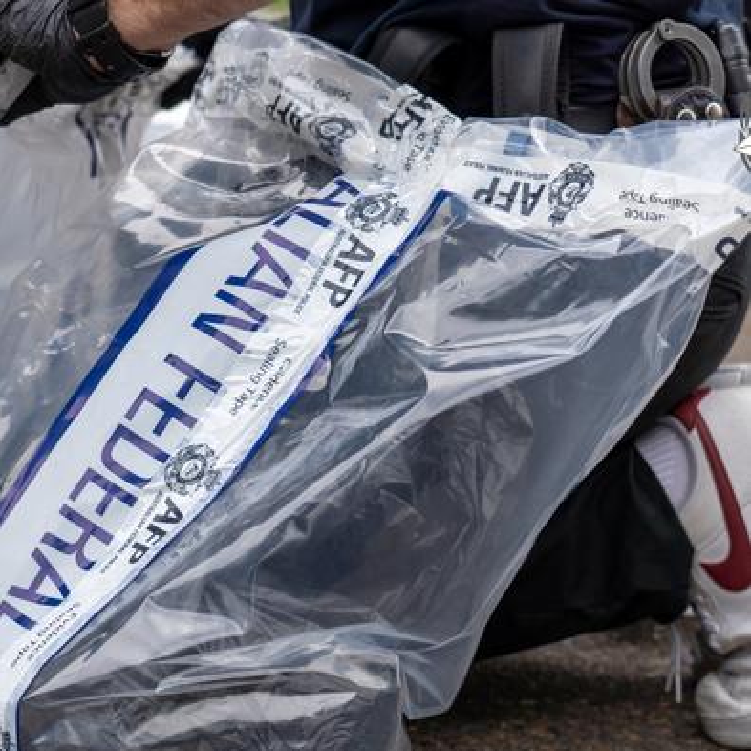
In this picture, how far from the camera is the white sock? I need it in feet. Leave out the unit. 7.3
